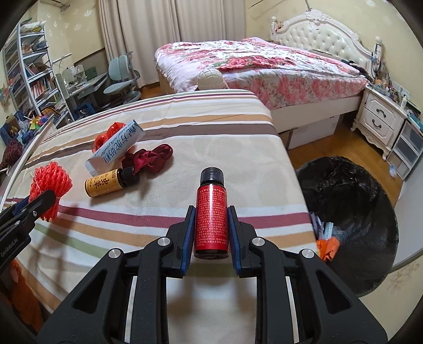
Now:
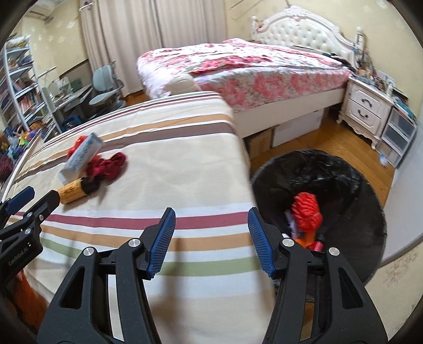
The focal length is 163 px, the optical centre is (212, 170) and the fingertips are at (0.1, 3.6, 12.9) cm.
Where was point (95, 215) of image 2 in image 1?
[137, 212]
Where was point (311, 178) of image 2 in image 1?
[337, 182]
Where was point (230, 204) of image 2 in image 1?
[288, 205]
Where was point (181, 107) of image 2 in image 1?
[220, 102]
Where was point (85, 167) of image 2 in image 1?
[122, 157]
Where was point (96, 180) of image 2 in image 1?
[137, 173]
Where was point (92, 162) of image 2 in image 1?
[129, 152]
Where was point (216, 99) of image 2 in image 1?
[254, 98]
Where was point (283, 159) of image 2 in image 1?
[314, 163]
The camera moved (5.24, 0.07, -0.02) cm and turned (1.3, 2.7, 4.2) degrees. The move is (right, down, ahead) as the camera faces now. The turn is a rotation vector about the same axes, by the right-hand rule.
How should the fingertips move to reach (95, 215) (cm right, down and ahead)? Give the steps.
Match in image 1: (137, 212)
Lens distortion: too large to triangulate
Estimated depth ~ 14.4 cm
Right of the camera ~ -13.2 cm
Down from the camera ~ 5.0 cm
Offset = (right, down, depth) - fingertips = (-13.2, 5.0, 14.4) - (0.1, 3.6, 12.9) = (-13.3, 1.4, 1.5) cm
Would closing now pinch that exact spot? no
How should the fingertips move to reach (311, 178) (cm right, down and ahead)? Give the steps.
Match in image 1: (337, 182)
Lens distortion: too large to triangulate
Estimated depth ~ 27.5 cm
Right of the camera ~ 19.4 cm
Down from the camera ~ 1.5 cm
Offset = (right, down, depth) - fingertips = (19.4, 1.5, 27.5) - (0.1, 3.6, 12.9) = (19.3, -2.1, 14.6) cm
Would closing now pinch that exact spot? no
